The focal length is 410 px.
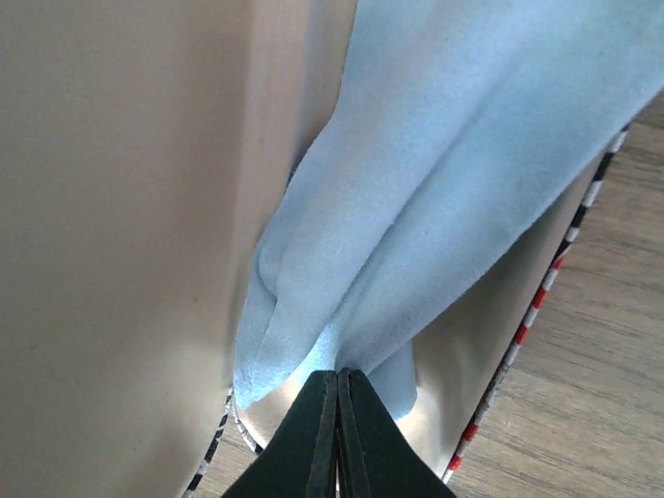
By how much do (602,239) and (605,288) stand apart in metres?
0.012

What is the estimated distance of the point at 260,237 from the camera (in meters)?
0.104

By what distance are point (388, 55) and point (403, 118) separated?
0.044 ft

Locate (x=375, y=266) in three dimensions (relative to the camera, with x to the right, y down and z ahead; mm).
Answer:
(10, 4, 90)

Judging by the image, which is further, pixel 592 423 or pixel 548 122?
pixel 592 423

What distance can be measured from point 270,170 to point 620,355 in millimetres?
93

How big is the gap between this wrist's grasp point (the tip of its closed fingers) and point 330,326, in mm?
16

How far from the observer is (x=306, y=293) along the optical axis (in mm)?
94

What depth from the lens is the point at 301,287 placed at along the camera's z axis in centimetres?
9.5

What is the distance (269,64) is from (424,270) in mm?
55

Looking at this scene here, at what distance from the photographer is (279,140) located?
95mm

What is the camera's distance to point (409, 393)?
105mm

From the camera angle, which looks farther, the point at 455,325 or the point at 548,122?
the point at 455,325

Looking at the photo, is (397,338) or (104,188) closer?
(104,188)

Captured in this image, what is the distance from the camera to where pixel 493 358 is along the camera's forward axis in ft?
0.326

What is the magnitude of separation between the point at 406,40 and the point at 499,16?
0.055 feet

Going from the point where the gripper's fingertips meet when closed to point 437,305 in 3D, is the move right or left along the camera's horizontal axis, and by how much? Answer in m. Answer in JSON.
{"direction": "right", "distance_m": 0.022}

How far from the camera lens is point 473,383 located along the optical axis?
10.1 centimetres

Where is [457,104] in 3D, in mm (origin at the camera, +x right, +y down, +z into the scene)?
(24, -27, 76)

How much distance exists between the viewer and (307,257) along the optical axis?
0.304 feet

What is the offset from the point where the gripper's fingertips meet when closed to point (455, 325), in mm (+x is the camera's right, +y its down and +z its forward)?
(29, -16, 3)

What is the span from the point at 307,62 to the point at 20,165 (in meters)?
0.057

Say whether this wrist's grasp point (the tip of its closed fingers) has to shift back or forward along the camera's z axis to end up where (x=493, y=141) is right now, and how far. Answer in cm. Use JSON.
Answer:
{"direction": "back", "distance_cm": 1.7}

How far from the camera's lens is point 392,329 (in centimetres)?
9.1

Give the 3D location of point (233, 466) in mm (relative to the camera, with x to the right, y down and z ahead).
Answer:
(-35, 79, 145)
